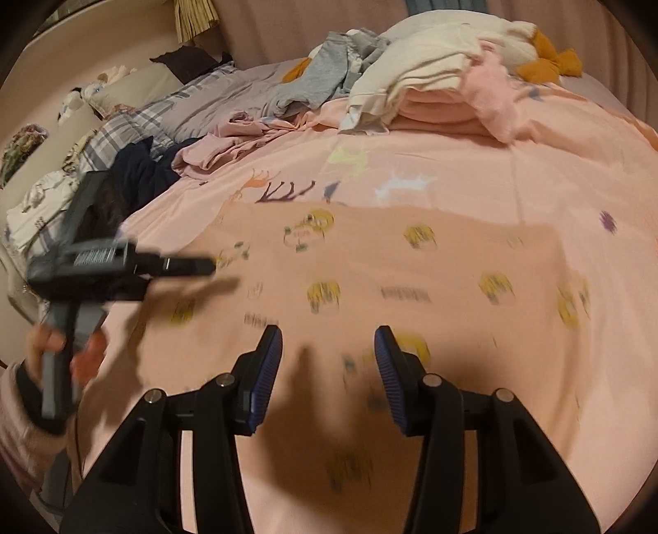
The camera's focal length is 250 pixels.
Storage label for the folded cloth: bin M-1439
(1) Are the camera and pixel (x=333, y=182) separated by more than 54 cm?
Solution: No.
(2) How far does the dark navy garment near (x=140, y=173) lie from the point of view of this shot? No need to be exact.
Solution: ~41 cm.
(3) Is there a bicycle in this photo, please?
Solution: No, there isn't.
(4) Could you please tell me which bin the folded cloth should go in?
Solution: Bin M-1439
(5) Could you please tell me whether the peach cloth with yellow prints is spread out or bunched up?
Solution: It is spread out flat on the bed.
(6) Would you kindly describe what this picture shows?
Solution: A black two-jawed gripper faces a printed peach cloth laid on a pink bed, with piles of clothes and bedding behind it and a person's hand holding a dark device on the left.
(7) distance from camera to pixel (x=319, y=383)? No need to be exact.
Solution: ~14 cm.
